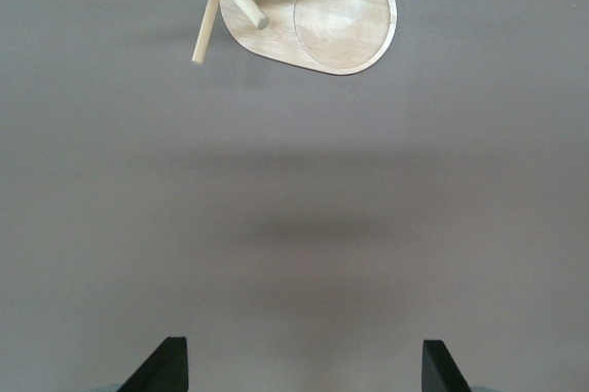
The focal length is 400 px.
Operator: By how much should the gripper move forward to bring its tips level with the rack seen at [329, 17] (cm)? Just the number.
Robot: 34.6
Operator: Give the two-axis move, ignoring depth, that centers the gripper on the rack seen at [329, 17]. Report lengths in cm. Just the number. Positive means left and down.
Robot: (-0.6, -25.2)
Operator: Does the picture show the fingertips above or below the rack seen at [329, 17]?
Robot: below
